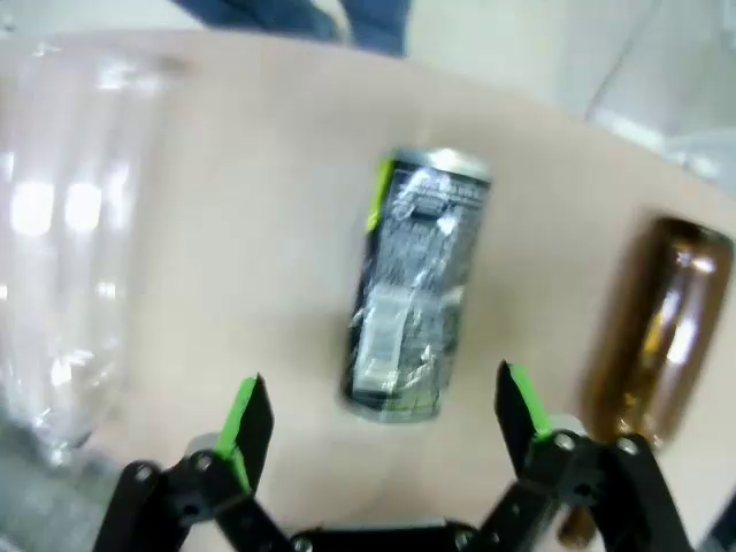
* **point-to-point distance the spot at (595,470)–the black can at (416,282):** 9.7 cm
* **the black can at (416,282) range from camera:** 16.2 cm
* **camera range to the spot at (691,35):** 78.8 cm
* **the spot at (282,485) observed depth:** 21.9 cm
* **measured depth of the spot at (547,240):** 19.1 cm
